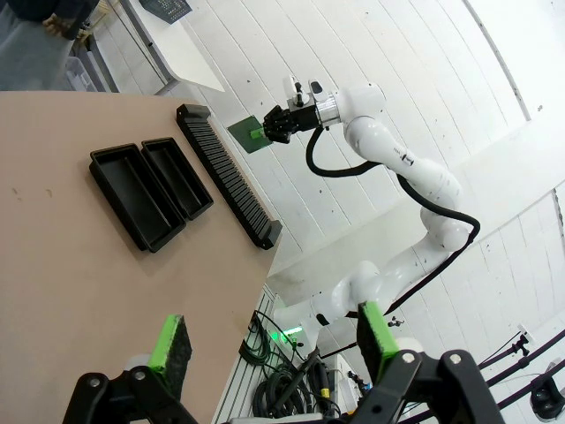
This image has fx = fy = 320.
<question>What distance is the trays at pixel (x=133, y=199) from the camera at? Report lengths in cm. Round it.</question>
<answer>51 cm</answer>
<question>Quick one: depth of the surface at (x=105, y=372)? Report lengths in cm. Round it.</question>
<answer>30 cm</answer>
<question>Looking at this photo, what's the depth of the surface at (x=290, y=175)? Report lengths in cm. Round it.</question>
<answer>201 cm</answer>
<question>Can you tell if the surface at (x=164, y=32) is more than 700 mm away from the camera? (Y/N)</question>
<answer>Y</answer>
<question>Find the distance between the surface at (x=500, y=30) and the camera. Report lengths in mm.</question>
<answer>1498 mm</answer>
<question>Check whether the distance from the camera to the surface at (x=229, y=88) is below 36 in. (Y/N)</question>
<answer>N</answer>
